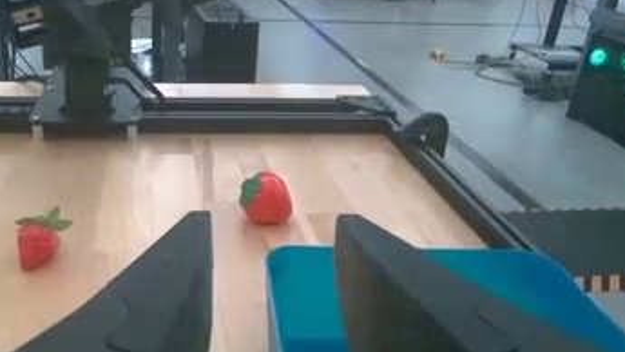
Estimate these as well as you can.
From this vantage point, how far off is the spot at (305, 144) (cm)? A rough figure will do. 70 centimetres.
how far away is the spot at (227, 164) from the camera in this shot
I need it in cm. A rough figure will do. 63 centimetres.
Does the spot at (200, 97) lie farther from the camera than the spot at (49, 124)? Write 1 for yes and 0 for no. 1
